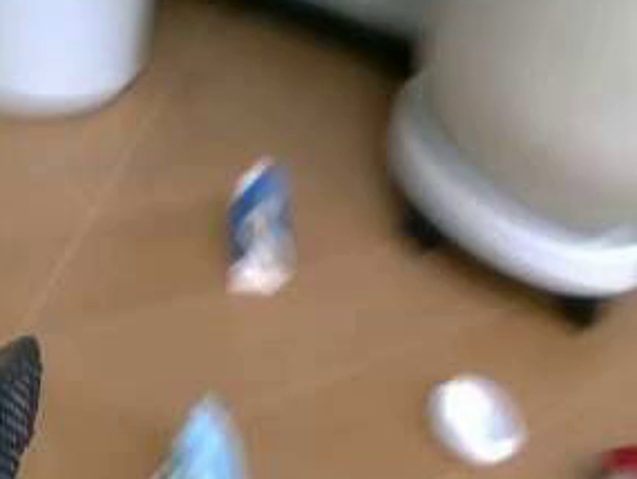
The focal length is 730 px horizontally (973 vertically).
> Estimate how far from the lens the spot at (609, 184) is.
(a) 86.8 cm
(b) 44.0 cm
a
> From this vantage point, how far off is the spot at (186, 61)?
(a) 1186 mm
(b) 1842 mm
a
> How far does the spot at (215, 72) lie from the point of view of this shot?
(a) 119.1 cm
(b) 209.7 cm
a
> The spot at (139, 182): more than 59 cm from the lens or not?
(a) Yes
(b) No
a
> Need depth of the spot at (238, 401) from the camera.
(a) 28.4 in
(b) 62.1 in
a
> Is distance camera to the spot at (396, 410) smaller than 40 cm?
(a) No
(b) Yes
a
